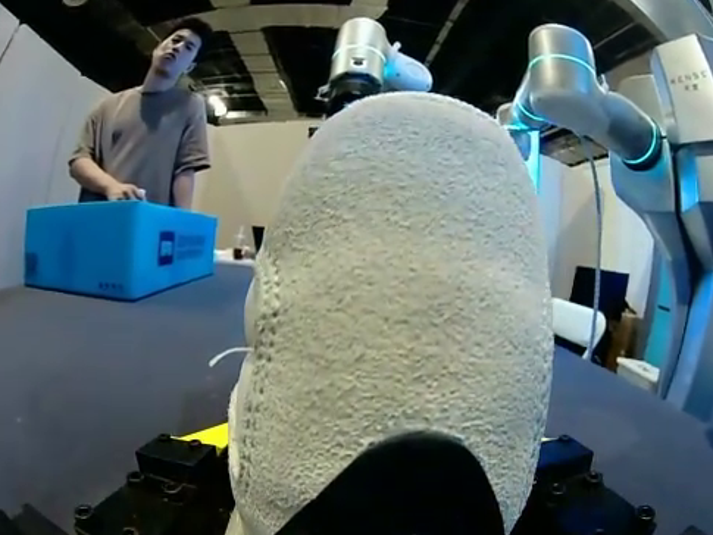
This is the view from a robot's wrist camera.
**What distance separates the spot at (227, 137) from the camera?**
8.1 feet

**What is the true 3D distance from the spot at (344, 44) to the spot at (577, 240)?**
8.7 feet

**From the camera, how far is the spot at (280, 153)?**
8.0 feet

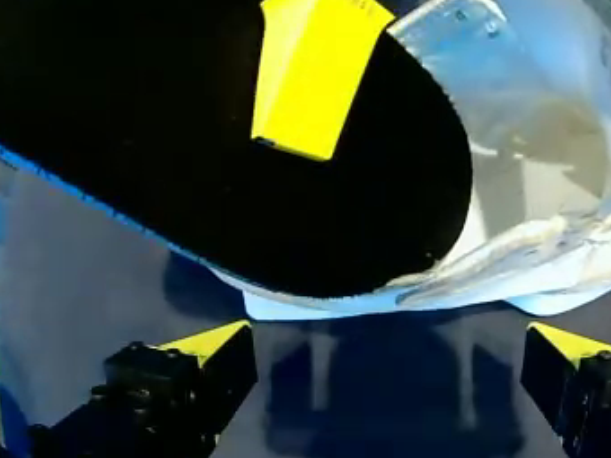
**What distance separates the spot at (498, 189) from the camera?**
0.6 feet

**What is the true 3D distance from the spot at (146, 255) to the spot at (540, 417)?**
0.8 feet

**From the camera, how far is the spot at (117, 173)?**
0.2 feet

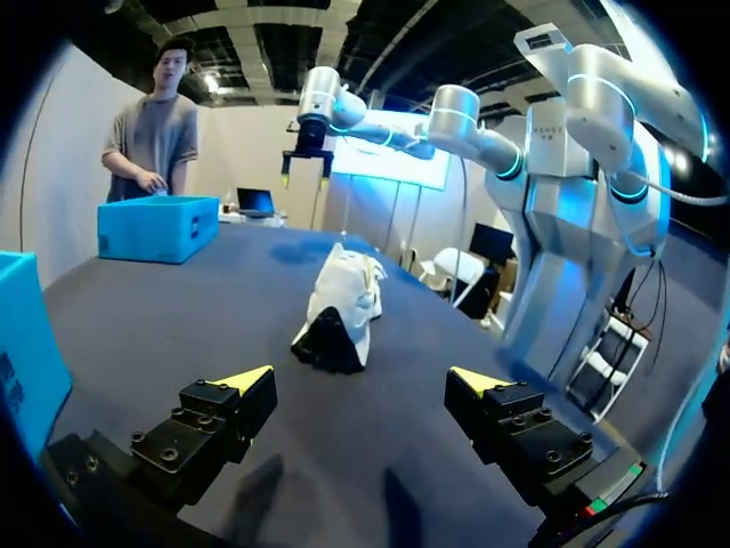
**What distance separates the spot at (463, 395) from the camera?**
0.3 feet

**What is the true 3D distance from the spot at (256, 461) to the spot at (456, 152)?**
2.3 feet

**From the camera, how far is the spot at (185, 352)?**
0.7 feet

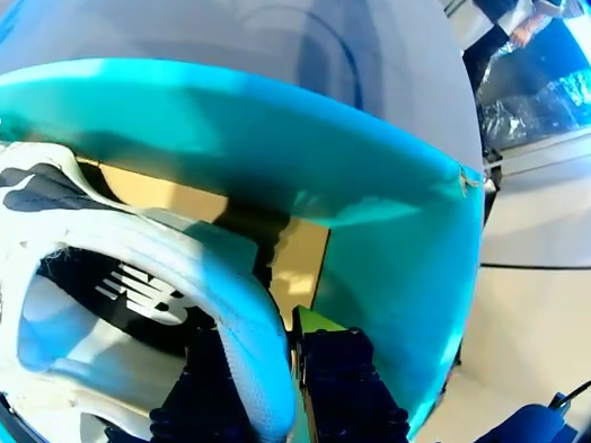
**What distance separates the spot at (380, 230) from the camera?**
0.4 feet

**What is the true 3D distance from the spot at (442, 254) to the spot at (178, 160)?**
0.4 feet

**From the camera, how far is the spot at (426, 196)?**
0.3 feet

